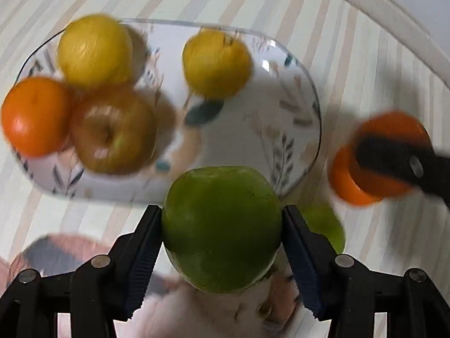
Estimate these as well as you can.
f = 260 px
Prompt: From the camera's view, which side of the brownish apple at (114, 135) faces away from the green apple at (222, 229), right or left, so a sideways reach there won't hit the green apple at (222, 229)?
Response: left

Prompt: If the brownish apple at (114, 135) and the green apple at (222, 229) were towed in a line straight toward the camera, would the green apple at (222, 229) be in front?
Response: yes

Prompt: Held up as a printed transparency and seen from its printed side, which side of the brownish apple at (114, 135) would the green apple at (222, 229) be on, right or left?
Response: right

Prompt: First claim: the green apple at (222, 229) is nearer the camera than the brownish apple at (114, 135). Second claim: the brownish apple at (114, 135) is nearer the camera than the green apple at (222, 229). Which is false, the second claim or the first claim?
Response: the second claim

